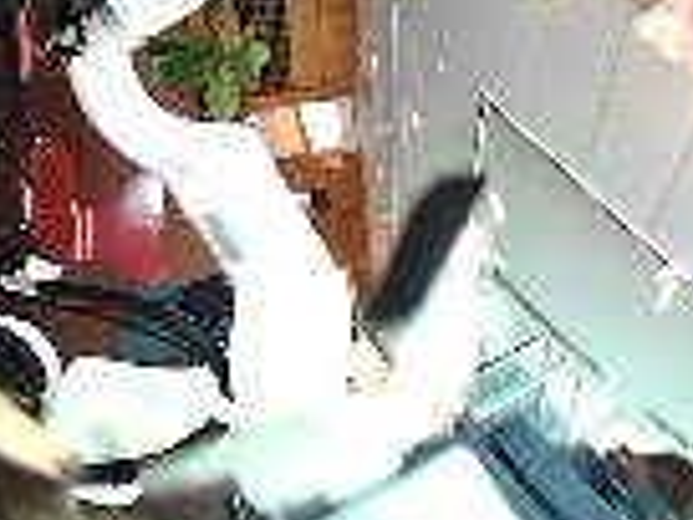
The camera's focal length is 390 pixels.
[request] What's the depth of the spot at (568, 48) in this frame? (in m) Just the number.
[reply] 1.74
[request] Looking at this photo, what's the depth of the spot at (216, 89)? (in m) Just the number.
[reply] 1.97
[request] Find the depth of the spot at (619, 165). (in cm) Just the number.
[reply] 173
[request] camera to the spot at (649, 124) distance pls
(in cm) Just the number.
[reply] 142
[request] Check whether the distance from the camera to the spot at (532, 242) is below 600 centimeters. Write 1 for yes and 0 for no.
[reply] 1
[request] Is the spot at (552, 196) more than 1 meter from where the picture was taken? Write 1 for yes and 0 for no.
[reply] 1
